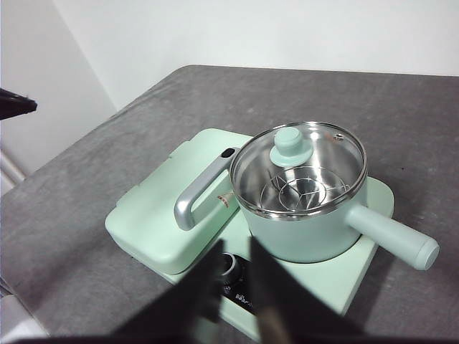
**How broad is the long handle near (391, 233)?**
Around 0.028 metres.

**What distance is there between the table near (86, 187) and the long handle near (391, 233)?**
Around 0.636 metres.

